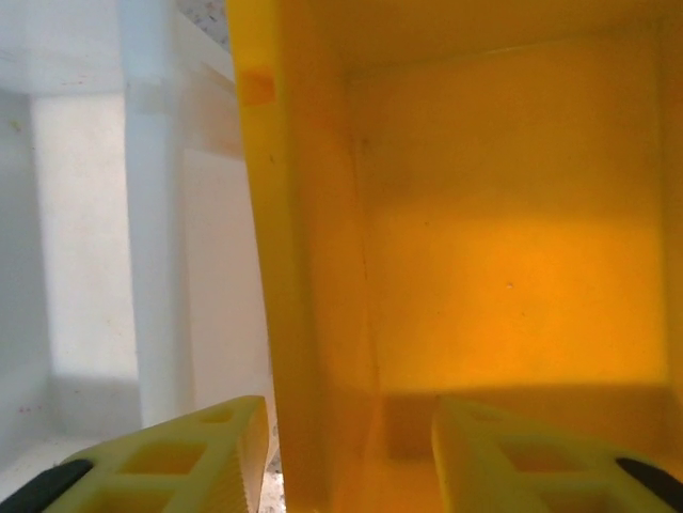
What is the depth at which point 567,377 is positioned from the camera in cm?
14.5

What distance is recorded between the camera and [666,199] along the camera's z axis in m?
0.13

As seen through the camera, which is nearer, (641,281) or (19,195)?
(641,281)

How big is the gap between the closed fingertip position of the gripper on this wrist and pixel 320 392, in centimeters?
1.7

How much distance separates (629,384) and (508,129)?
96 mm

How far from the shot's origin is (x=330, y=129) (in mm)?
111

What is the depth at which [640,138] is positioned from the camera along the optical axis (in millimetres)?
131

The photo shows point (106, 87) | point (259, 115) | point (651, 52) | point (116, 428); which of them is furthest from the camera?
point (116, 428)

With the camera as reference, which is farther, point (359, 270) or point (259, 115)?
point (359, 270)

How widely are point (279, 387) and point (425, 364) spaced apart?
86 millimetres

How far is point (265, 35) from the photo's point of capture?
74 mm

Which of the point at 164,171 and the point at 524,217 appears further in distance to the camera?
the point at 524,217

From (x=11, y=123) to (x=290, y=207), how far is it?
149mm

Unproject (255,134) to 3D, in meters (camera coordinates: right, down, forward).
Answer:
(-0.016, -0.023, 0.076)

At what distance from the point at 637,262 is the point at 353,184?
3.84 inches

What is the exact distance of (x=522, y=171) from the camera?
0.14 meters

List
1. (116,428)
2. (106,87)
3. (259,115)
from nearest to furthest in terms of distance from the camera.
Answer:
(259,115) < (106,87) < (116,428)

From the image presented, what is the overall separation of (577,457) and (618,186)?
10.4 cm

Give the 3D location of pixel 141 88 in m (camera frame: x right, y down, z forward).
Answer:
(-0.038, -0.033, 0.079)

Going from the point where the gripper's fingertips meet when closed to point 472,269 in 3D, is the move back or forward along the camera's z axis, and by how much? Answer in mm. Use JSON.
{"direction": "forward", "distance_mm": 53}

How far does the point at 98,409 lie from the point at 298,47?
0.570 ft

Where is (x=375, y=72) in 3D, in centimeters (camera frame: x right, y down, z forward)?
(1.1, -6.4, 14.1)

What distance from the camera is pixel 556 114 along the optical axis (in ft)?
0.44

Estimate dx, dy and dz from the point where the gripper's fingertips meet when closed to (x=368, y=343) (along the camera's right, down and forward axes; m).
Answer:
(0.007, -0.007, 0.049)

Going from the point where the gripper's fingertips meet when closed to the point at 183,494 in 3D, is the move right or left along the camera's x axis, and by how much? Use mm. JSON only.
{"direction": "left", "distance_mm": 23}

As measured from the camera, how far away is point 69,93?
164mm

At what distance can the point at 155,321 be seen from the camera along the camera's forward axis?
8.2 cm
